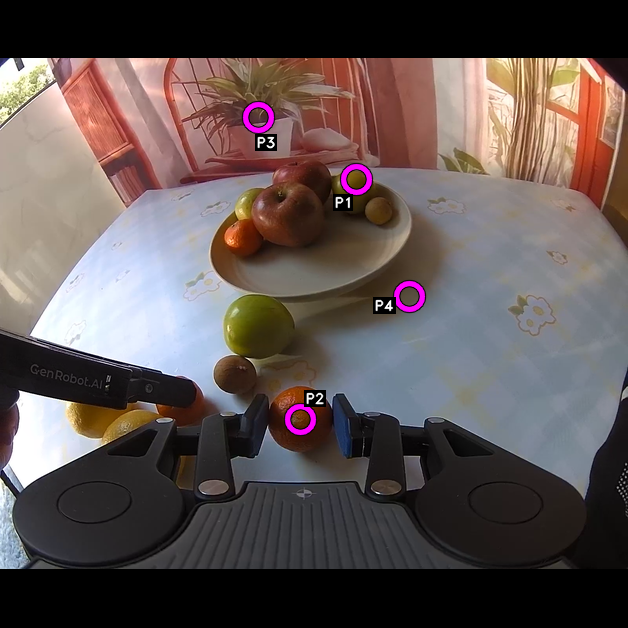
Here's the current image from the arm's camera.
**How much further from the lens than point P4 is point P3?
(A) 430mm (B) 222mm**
B

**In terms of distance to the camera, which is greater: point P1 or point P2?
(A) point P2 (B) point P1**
B

